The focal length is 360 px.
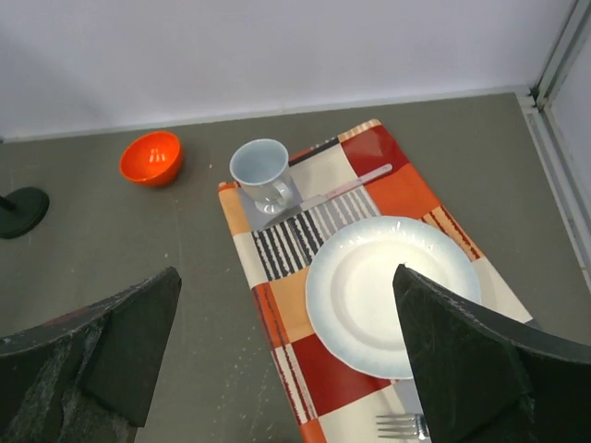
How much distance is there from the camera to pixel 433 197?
53.9cm

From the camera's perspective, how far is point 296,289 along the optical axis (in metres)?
0.504

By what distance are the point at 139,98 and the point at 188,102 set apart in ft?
0.327

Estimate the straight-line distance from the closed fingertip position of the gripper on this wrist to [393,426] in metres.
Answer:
0.343

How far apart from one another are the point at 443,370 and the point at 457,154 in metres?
0.548

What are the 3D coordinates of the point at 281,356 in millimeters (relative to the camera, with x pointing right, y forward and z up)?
(-18, 453, -166)

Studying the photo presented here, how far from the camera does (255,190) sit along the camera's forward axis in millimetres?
518

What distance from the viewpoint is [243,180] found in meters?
0.530

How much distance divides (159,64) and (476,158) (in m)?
0.578

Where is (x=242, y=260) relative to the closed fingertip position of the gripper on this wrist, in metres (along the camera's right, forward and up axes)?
(-0.075, 0.387, -0.033)

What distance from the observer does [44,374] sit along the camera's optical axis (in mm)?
68

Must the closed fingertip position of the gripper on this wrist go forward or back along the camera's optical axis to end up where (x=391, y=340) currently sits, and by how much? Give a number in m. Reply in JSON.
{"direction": "forward", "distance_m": 0.280}

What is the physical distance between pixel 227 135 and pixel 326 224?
29.3 cm

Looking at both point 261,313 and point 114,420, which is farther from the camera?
point 261,313

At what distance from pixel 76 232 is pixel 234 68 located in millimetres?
411

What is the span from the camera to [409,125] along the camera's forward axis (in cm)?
63.0

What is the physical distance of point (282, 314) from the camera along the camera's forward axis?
484 millimetres

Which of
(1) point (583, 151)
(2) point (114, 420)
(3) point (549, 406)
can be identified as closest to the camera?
(3) point (549, 406)

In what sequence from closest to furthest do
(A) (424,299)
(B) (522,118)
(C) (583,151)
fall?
1. (A) (424,299)
2. (C) (583,151)
3. (B) (522,118)

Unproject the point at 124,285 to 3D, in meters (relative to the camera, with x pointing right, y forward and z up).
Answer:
(-0.270, 0.567, -0.096)

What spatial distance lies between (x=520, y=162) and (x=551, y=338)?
566 mm

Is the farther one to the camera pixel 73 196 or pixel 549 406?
pixel 73 196

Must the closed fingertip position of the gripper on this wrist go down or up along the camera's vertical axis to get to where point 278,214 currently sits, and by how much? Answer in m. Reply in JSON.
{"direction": "up", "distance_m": 0.036}

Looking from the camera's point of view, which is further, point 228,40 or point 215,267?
point 228,40

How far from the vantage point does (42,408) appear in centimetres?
6.7

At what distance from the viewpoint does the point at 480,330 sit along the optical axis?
0.083 m

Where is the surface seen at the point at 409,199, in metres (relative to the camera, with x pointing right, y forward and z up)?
(0.172, 0.546, 0.037)
